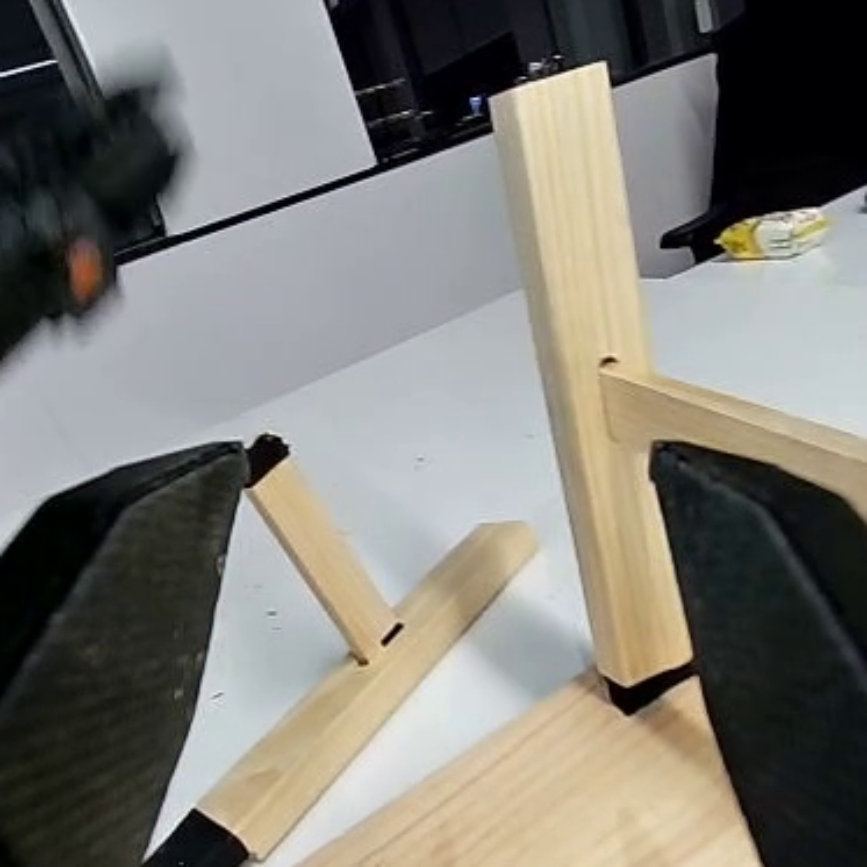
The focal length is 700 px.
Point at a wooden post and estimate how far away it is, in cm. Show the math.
Location: (556, 124)
Edge pixels: (547, 80), (639, 684)
Size in the image = sqrt((639 - 547)^2 + (684 - 80)^2) = 611 px
True size ≈ 20.8 cm
Depth = focal length * true size / size in the image = 700 * 20.8 / 611 = 23.8 cm
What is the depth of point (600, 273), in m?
0.234
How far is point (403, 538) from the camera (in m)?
0.465
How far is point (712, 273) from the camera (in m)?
0.784
